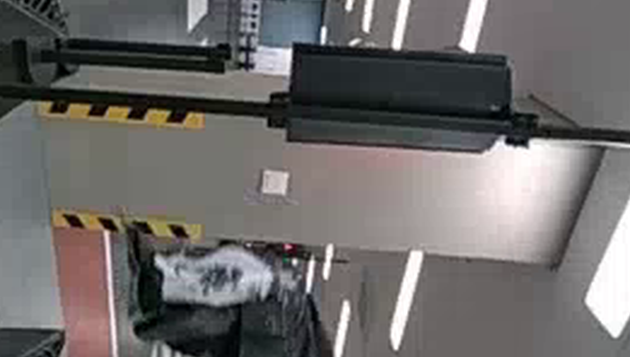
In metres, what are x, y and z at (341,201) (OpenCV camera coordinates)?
(0.126, 0.118, 2.713)

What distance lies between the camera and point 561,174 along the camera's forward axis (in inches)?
106.69

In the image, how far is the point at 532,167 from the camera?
2.682 metres

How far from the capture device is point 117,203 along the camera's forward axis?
8.653 ft

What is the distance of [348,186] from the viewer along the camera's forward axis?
267.9cm

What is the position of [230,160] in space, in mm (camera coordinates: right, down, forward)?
(-426, -90, 2577)

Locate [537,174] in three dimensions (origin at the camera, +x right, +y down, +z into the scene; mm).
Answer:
(1076, -17, 2698)

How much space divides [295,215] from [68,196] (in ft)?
3.904

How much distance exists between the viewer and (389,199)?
2.720 meters

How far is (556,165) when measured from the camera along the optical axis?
269.0cm

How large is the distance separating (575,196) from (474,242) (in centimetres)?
53.2

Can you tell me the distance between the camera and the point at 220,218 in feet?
8.908

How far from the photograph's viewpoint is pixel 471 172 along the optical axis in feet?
8.802

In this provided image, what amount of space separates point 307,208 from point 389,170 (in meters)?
0.455

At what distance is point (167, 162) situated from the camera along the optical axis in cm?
254.8
